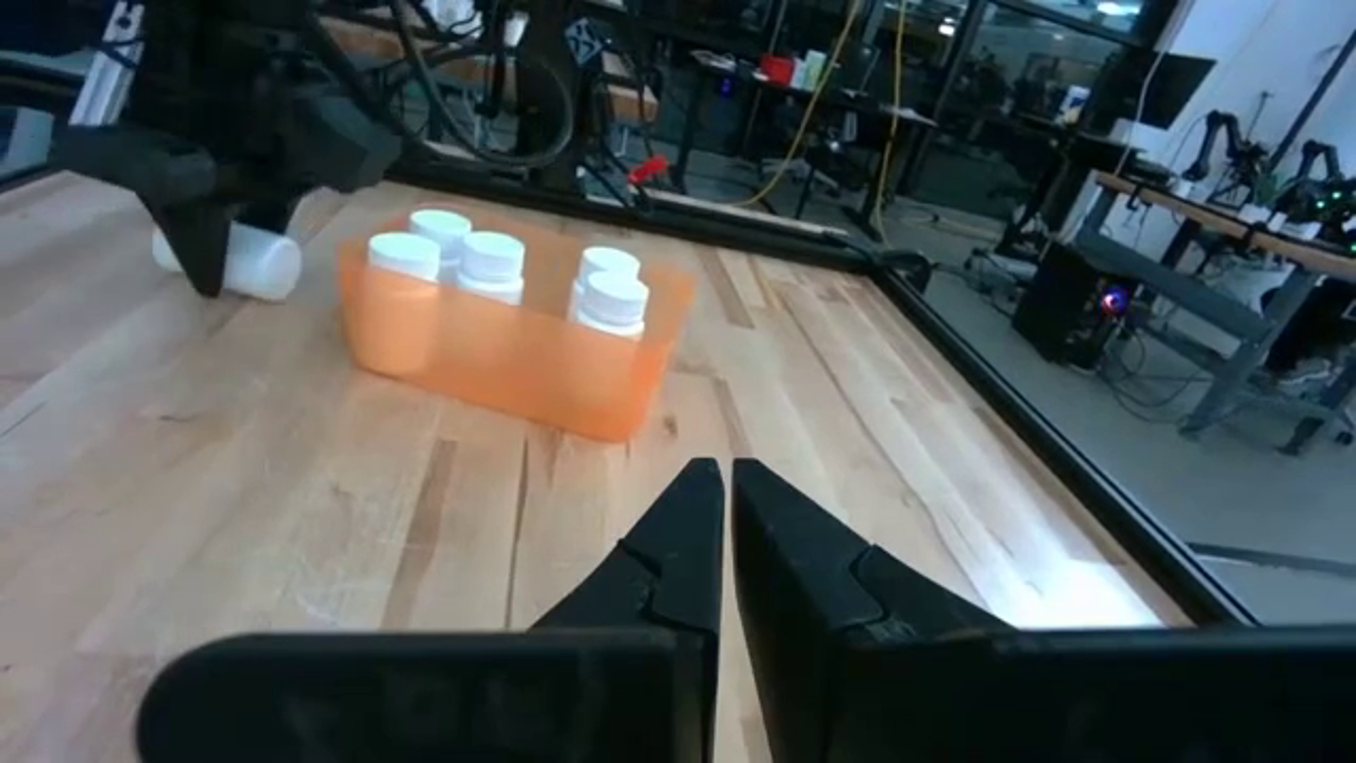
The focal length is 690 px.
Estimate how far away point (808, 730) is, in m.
0.070
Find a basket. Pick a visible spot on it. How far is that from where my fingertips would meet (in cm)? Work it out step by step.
Where the fingertips would meet: pixel (738, 494), depth ≈ 10.9 cm
Basket: pixel (509, 348), depth ≈ 35.9 cm
Ahead = object depth - fingertip depth = 35.9 - 10.9 = 25.0 cm
Right of the fingertips ≈ -9.5 cm
Down from the fingertips ≈ -3.3 cm
Total distance = √(ahead² + right² + down²) = √(25.0² + (-9.5)² + (-3.3)²) = 26.9 cm
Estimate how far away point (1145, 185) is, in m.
3.175
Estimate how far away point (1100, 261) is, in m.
3.112
